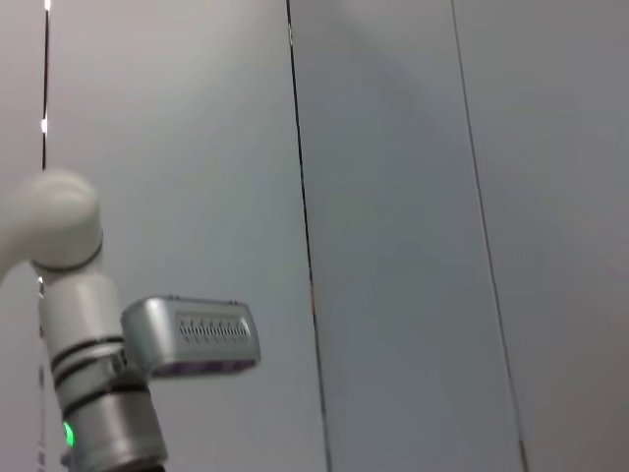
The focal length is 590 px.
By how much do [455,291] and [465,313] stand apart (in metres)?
0.03

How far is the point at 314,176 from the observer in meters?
0.99

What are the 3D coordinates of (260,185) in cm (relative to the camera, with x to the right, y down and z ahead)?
(-10.0, -8.7, 98.5)

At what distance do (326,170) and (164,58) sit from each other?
1.041 ft

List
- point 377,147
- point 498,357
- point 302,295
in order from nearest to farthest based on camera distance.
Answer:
1. point 498,357
2. point 377,147
3. point 302,295

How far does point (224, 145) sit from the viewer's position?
0.97 m

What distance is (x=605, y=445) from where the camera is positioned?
51.8 cm

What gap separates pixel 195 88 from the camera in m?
0.97

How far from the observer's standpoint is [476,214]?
0.66 metres

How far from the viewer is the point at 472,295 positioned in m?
0.66

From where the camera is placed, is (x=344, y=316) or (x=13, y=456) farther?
(x=344, y=316)

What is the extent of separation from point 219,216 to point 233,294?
0.12 m

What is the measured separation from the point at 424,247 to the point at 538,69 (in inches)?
9.63

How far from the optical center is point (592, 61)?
54.5 centimetres

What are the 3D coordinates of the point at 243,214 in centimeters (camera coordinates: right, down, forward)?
(-12.5, -3.7, 95.6)

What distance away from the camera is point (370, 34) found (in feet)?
2.83

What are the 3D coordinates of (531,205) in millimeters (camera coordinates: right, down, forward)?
(209, -32, 597)

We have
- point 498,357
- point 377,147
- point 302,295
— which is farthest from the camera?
point 302,295

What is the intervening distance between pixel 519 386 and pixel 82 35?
78.5 cm

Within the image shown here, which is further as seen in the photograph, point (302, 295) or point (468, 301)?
point (302, 295)

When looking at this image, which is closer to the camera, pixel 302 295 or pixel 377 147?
pixel 377 147

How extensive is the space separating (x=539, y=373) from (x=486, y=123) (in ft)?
0.88

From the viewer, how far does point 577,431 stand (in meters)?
0.54
